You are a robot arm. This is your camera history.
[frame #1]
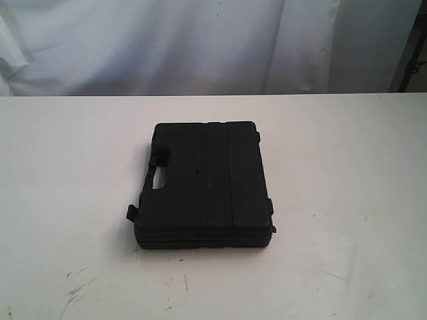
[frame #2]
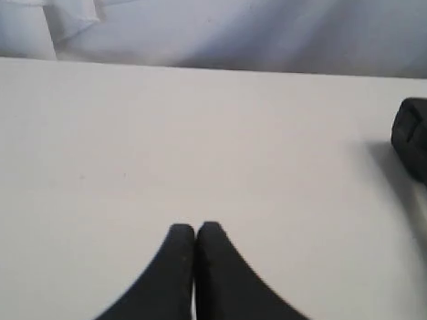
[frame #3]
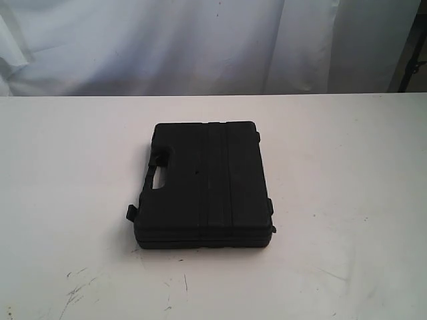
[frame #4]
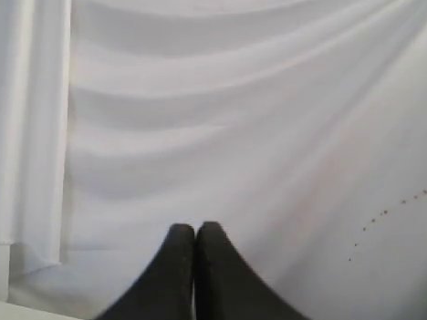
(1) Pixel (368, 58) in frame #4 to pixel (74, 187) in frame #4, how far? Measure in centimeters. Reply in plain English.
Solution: 62.1 centimeters or so.
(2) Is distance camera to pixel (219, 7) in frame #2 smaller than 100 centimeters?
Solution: Yes.
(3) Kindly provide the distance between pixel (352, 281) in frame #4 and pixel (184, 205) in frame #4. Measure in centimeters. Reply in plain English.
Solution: roughly 36.4 centimeters
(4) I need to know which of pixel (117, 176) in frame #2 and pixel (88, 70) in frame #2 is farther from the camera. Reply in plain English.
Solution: Pixel (88, 70) in frame #2 is farther.
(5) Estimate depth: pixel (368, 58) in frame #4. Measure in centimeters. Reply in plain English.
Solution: 87.0 centimeters.
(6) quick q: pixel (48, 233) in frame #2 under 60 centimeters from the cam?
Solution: Yes.
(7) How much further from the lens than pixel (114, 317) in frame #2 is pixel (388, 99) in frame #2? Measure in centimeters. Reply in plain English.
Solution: Looks like 55.5 centimeters.
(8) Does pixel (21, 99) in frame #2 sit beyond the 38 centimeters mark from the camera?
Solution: Yes.
